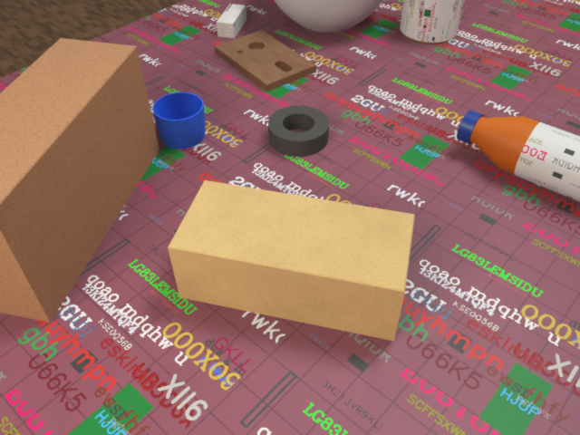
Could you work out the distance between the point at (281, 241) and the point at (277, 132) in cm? 18.4 cm
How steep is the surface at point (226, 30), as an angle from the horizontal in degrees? 90 degrees
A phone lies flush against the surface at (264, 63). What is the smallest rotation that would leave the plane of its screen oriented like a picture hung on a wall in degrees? 90 degrees
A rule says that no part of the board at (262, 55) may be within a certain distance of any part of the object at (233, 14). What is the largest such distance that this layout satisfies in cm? 1.7 cm
